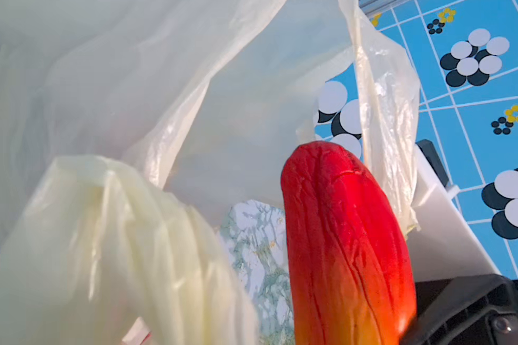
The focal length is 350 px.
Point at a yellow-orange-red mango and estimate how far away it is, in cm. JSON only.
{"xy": [350, 267], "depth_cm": 13.0}
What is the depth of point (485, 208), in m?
0.640
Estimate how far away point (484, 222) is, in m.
0.637
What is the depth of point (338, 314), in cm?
12.7
